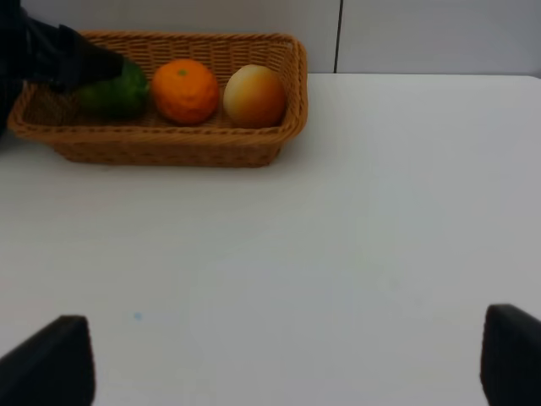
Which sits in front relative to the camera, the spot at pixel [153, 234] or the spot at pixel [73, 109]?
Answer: The spot at pixel [153, 234]
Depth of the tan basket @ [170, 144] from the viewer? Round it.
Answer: Roughly 50 cm
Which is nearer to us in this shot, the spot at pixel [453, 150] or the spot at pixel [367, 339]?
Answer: The spot at pixel [367, 339]
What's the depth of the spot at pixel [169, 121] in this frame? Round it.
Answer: Roughly 59 cm
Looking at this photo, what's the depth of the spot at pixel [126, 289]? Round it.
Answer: Roughly 45 cm
